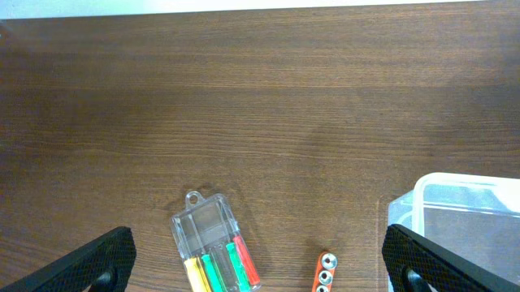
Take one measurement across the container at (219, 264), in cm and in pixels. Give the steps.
Actual size ≈ 7.3 cm
Edge pixels: (181, 256), (240, 234)
Apparent size = √((240 - 181)² + (256 - 234)²) = 63 px
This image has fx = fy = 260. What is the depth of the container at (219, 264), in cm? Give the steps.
Depth = focal length × actual size / apparent size = 260 × 7.3 / 63 = 30.1 cm
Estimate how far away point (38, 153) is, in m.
0.378
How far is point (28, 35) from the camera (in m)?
0.463
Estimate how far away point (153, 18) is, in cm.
44.6
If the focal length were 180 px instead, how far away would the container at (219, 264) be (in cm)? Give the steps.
Depth = focal length × actual size / apparent size = 180 × 7.3 / 63 = 20.9 cm
